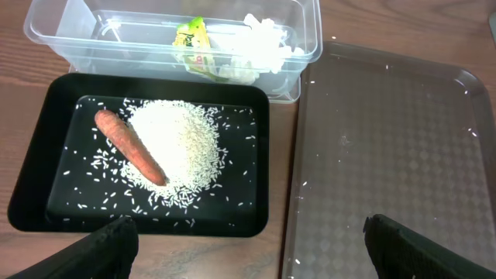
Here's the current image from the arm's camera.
> The black tray at <49, 194> right of the gripper? True or false?
false
> Would the gripper have to move left or right to meet the carrot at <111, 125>?
left
> How far should I advance the hand so its fingertips are level with the carrot? (in cm) Just the number.
21.5
